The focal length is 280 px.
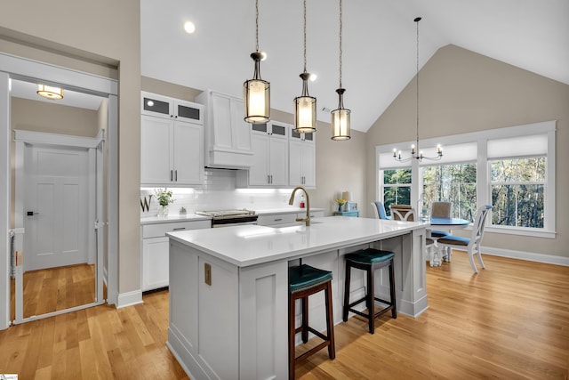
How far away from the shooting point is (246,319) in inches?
59.1

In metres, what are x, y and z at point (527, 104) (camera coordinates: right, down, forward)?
(4.34, -1.52, 4.91)

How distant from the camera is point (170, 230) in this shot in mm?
3531

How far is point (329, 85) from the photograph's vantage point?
561 cm

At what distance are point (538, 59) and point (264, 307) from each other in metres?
5.28

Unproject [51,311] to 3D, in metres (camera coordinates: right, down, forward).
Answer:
(-2.45, 1.27, 2.89)

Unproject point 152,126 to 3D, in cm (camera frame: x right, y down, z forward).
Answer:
(-174, -83, 362)

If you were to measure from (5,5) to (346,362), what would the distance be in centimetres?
412

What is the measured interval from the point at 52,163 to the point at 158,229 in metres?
1.93

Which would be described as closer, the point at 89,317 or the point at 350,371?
the point at 350,371

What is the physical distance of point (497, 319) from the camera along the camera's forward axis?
8.91 feet

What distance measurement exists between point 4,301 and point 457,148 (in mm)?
7283

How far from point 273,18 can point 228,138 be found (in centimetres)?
186

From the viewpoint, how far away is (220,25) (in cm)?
379

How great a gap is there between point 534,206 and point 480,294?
9.32ft

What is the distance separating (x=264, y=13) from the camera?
12.8ft

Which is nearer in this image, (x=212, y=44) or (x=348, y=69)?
(x=212, y=44)

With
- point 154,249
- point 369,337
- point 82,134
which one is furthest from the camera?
point 82,134

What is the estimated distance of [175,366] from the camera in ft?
6.63

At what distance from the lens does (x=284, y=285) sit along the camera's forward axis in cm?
167

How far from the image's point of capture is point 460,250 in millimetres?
5715

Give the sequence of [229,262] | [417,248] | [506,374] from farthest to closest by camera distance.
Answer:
[417,248] > [506,374] > [229,262]
